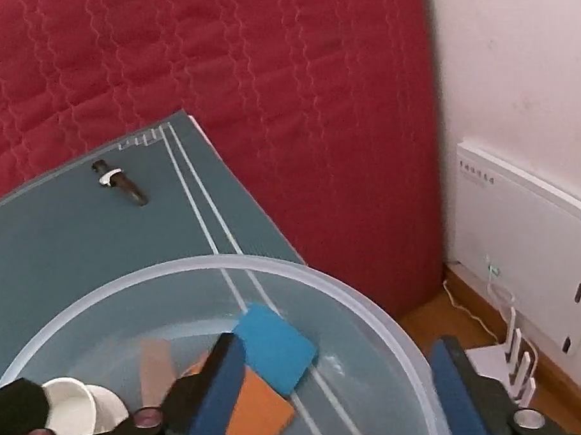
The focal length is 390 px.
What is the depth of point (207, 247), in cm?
27.3
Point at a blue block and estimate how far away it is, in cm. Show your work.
Location: (279, 353)
Edges: (239, 321), (302, 374)
Apparent size = √((302 − 239)² + (374 − 321)²) = 82 px
True size ≈ 3.8 cm
Depth = focal length × true size / apparent size = 390 × 3.8 / 82 = 18.1 cm
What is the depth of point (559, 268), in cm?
66.1
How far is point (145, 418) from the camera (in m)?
0.071
